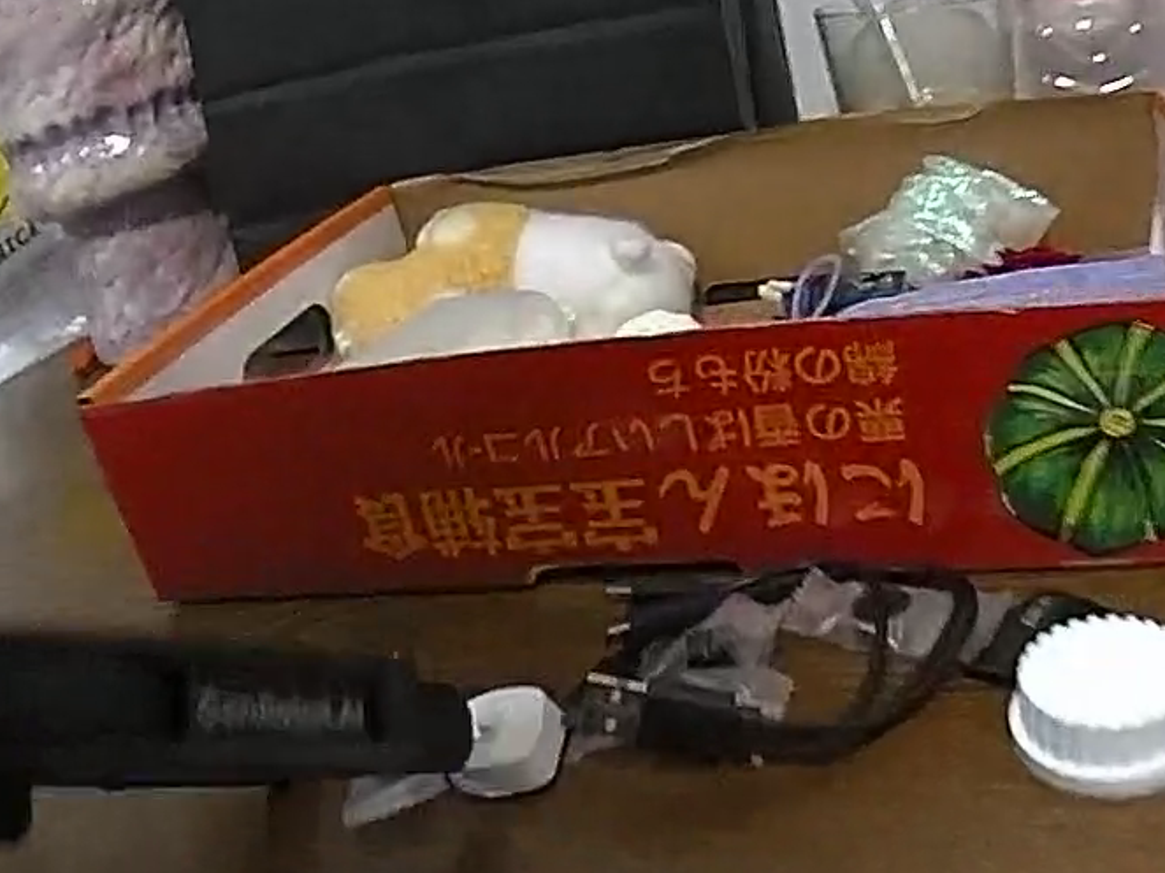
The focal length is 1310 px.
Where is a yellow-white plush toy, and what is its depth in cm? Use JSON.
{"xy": [605, 269], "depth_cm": 47.2}
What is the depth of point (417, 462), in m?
0.34
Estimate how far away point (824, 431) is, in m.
0.31
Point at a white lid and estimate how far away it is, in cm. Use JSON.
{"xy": [1113, 714], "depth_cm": 24.1}
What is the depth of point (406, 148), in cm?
54.3
